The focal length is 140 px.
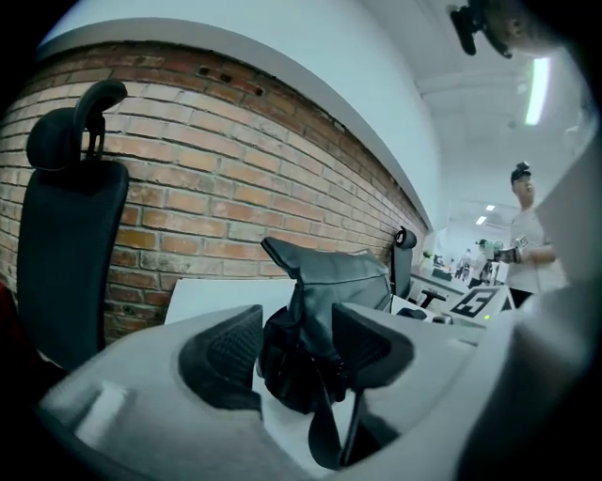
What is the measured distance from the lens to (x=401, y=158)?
65.0cm

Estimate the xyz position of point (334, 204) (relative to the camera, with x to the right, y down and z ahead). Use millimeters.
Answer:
(150, -153, 614)

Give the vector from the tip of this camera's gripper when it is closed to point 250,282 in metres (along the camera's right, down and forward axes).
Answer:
(-0.177, 0.095, 0.343)

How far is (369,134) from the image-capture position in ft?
1.66

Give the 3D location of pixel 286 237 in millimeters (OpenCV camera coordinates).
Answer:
(-52, -5, 510)

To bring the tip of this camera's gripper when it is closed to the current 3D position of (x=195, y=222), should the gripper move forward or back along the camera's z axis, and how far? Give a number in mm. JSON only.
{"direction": "forward", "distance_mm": 227}

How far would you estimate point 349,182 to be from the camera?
2.106 feet

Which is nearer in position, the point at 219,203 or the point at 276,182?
the point at 219,203

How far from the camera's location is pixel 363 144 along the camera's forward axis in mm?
594

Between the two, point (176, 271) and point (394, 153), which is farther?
point (394, 153)

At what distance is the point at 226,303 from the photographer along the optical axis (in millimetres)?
316

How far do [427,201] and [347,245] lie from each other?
1324mm

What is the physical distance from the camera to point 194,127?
0.27 meters

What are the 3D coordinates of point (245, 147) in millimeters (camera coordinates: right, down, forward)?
(-166, -271, 365)

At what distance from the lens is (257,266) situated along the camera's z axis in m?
0.47

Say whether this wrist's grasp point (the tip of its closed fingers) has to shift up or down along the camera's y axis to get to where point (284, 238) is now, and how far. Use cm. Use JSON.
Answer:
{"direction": "up", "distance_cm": 5.5}

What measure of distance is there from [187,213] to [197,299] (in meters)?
0.23

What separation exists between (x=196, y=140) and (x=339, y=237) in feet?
2.18

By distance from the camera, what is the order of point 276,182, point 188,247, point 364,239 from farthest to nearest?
1. point 364,239
2. point 276,182
3. point 188,247

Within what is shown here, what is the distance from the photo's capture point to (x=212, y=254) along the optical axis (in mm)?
379

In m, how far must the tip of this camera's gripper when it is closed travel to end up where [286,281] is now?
0.45

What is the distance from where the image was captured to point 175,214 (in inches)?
11.92

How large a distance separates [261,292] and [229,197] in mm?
303

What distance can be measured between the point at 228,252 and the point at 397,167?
3.121 ft

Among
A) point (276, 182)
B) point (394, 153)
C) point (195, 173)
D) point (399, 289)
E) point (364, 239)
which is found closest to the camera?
point (195, 173)

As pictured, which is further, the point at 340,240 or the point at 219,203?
the point at 340,240

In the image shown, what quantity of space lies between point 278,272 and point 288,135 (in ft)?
1.64
